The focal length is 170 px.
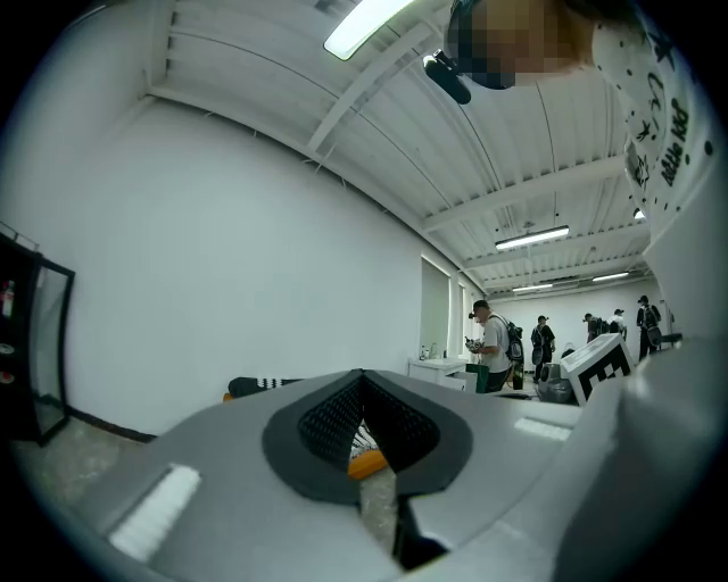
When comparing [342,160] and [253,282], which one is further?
[342,160]

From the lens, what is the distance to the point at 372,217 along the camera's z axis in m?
2.064

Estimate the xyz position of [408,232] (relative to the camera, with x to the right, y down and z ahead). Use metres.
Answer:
(0.708, -0.881, 2.586)

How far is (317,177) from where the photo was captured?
5.241 ft

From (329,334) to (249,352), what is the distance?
65.9 cm

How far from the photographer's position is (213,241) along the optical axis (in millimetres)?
946

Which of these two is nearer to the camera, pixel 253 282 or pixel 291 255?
pixel 253 282

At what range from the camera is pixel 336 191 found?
5.693 feet

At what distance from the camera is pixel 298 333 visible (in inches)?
50.61

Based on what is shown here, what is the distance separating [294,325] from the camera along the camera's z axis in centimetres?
127.0

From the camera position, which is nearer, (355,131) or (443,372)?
(355,131)

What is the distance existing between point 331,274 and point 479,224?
2.479 m

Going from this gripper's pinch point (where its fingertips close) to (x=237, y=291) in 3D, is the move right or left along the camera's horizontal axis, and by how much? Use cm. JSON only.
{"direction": "left", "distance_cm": 88.6}

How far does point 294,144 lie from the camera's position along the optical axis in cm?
126.3

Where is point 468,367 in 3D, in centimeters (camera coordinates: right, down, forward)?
(163.5, 125.4, 231.5)

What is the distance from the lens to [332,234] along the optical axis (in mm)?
1634

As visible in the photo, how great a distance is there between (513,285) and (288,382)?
241.67 inches

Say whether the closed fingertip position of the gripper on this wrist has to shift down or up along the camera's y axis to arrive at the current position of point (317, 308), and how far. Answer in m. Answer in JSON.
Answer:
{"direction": "down", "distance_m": 0.121}

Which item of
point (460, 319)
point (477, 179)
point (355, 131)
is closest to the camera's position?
point (355, 131)

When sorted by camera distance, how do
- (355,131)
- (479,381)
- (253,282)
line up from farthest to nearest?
(479,381)
(355,131)
(253,282)

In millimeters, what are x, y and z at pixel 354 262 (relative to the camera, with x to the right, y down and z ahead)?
(-100, -273, 1765)

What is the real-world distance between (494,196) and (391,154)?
1.359 metres

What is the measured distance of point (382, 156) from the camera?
1557 millimetres

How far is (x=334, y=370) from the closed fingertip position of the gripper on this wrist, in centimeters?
151.2

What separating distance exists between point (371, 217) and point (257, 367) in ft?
6.412

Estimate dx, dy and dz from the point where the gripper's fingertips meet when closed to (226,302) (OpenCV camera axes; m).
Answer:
(-0.931, 0.046, 0.866)

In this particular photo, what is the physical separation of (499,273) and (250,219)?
17.978ft
